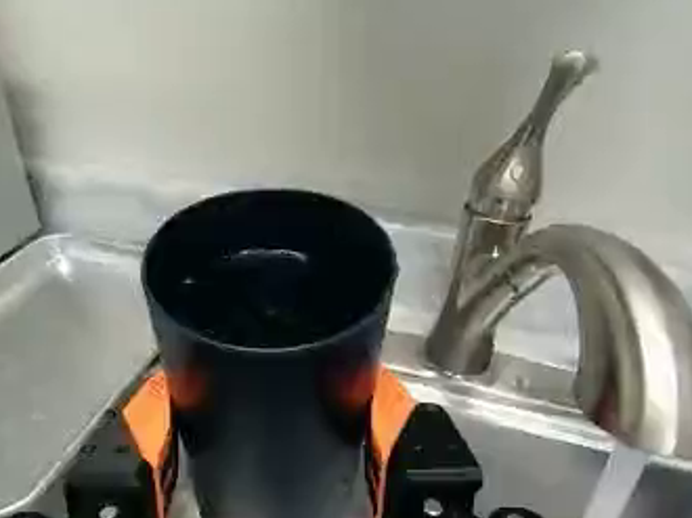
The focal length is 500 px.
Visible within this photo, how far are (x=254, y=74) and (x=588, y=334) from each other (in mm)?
385

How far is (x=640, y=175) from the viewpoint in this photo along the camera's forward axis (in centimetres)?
47.3

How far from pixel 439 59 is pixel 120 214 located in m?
0.37

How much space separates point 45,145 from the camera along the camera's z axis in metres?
0.57

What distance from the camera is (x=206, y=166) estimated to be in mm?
544

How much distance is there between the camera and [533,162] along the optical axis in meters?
0.37

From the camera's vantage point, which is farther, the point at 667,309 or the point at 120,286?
the point at 120,286

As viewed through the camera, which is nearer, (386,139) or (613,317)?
(613,317)

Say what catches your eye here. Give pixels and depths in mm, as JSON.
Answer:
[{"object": "thin stream", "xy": [604, 508], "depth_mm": 240}, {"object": "dark cup", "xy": [273, 498], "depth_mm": 141}, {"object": "tap", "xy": [636, 328], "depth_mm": 216}]

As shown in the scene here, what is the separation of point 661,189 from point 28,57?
635mm

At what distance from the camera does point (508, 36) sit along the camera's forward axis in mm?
439

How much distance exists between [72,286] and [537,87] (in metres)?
0.50

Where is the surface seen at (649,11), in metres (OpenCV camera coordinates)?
(0.217, -0.179, 0.416)

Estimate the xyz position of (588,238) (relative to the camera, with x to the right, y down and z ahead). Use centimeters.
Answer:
(11.3, -0.9, 26.2)

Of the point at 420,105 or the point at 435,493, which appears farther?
the point at 420,105

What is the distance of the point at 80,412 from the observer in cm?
37.3

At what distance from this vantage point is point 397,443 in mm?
142

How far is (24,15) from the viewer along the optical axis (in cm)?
49.9
